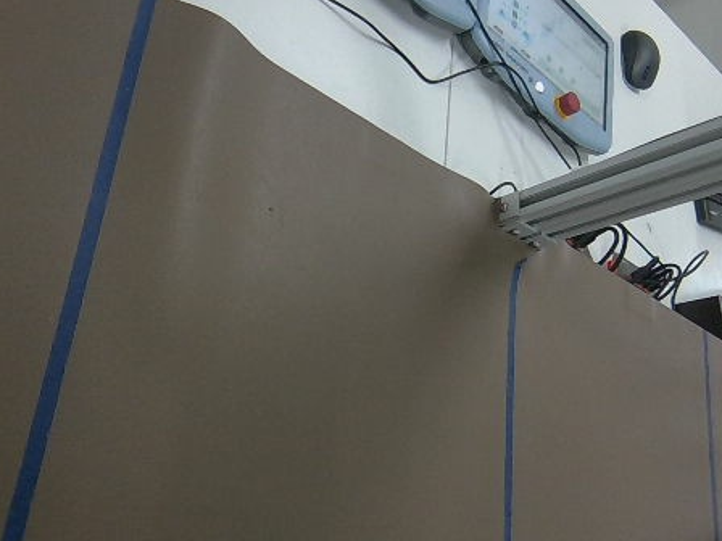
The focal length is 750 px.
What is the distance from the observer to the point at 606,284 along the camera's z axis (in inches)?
32.67

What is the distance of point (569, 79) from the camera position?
3.422 ft

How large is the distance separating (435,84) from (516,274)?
28.2 cm

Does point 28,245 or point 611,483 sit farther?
point 611,483

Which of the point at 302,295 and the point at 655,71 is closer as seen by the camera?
the point at 302,295

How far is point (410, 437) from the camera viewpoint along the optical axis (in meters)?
0.57

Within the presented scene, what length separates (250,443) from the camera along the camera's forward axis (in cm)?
47.0

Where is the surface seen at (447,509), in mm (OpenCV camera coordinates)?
(67, 186, 578)

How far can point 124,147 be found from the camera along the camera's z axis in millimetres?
458

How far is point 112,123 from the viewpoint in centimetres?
45.6

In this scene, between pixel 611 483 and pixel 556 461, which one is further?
pixel 611 483

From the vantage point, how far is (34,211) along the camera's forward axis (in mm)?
410

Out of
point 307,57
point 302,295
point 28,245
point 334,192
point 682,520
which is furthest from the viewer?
point 682,520

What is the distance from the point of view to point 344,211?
57.6 cm

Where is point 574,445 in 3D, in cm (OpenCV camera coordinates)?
(20.3, 16.7, 71.5)

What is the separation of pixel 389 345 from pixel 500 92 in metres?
0.51

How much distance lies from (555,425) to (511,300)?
0.410 ft

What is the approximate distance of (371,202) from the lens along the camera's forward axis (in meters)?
0.60

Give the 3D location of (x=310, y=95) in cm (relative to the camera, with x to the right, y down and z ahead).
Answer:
(-3.9, -13.4, 57.9)

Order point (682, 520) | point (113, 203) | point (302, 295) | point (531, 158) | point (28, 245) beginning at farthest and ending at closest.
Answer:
1. point (531, 158)
2. point (682, 520)
3. point (302, 295)
4. point (113, 203)
5. point (28, 245)

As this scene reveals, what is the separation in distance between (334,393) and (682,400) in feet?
1.78

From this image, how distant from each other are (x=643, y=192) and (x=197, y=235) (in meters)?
0.37

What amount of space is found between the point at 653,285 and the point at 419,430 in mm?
564
